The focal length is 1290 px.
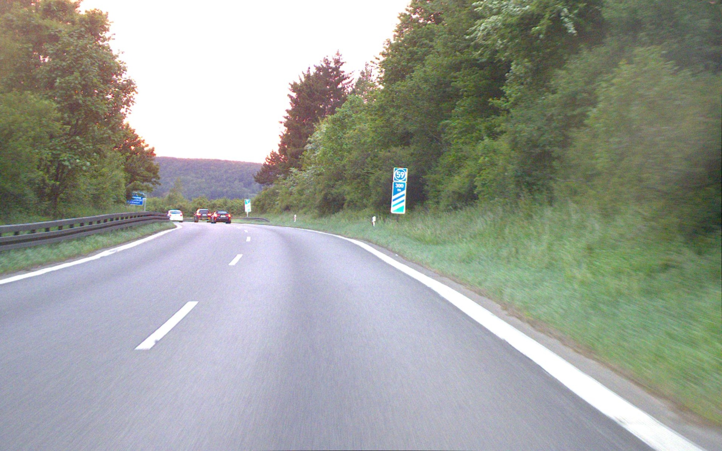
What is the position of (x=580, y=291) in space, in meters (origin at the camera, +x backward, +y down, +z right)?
(-16.94, 0.92, 2.91)

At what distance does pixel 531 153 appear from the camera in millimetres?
38342

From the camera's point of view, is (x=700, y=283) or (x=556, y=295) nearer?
(x=700, y=283)

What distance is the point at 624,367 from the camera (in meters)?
11.7

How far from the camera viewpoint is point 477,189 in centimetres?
5296

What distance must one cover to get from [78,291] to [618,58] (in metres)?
19.5

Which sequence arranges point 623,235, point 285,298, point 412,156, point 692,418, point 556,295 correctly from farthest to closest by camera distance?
point 412,156 → point 623,235 → point 285,298 → point 556,295 → point 692,418

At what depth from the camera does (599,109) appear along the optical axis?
35.5 metres

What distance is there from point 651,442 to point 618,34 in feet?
105

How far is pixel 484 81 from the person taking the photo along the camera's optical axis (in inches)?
2219

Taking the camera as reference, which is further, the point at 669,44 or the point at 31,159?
the point at 31,159

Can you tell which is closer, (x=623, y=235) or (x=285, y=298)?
(x=285, y=298)

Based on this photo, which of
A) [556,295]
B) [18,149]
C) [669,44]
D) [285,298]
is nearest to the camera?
[556,295]

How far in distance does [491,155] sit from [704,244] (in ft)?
96.3

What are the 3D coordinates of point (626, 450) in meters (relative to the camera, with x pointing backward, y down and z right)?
(-7.94, 1.41, 1.65)

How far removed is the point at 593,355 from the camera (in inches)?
504

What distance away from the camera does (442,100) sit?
66.1 meters

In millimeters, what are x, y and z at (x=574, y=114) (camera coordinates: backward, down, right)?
(-36617, -3004, 6119)

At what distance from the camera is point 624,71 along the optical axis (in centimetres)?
3594

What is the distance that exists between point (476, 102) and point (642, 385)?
48.8m

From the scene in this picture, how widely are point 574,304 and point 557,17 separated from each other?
22.2 m

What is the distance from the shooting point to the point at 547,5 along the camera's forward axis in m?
37.5

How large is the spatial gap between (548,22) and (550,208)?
608 centimetres
